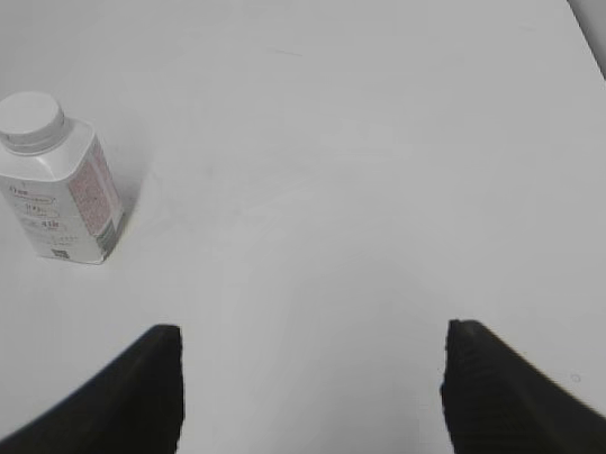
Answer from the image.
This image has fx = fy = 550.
Compared with the jaws, the bottle at (65, 202) is off to the left.
The bottle at (65, 202) lies ahead of the gripper tips, along the gripper axis, by 9.7 inches.
